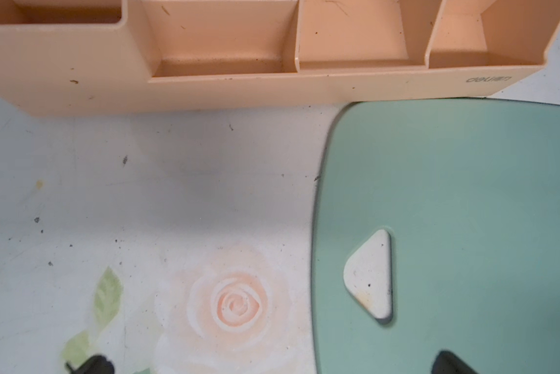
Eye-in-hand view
What's the approach distance from the fingertips to the cutting board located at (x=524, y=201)?
Answer: 14.4 cm along the approach axis.
Is the printed floral table cover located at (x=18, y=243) beyond where the jaws end up after a 17 cm advance along their pointing direction? Return a boolean.
Answer: false
In order to align with the printed floral table cover, should the arm translate left or right?
Answer: Left!
